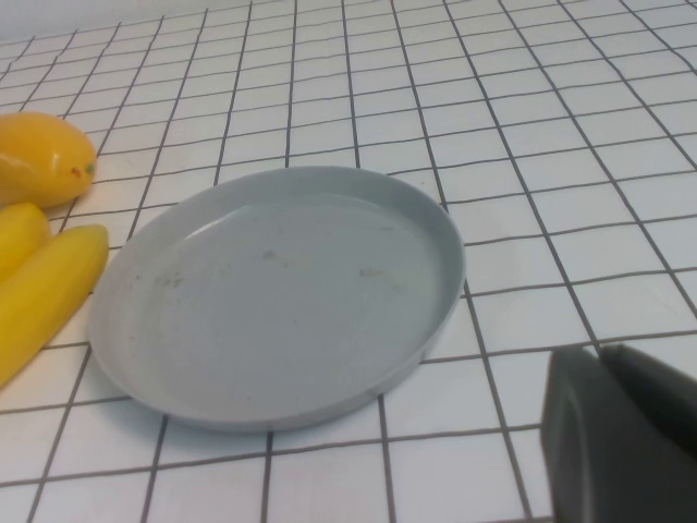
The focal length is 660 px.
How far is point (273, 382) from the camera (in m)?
0.31
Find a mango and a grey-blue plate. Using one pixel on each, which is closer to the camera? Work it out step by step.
Mango: at (40, 156), depth ≈ 41.8 cm
Grey-blue plate: at (277, 294), depth ≈ 35.6 cm
Comparison: 35.6 < 41.8
Closer to the camera: grey-blue plate
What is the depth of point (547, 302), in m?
0.33
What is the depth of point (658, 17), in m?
0.58
